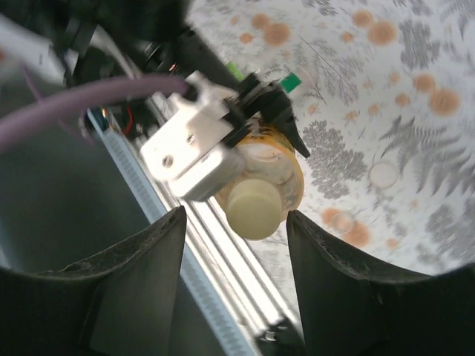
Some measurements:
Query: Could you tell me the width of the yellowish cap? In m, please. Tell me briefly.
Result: 0.030 m or so.
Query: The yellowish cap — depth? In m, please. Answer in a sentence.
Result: It's 0.151 m away.
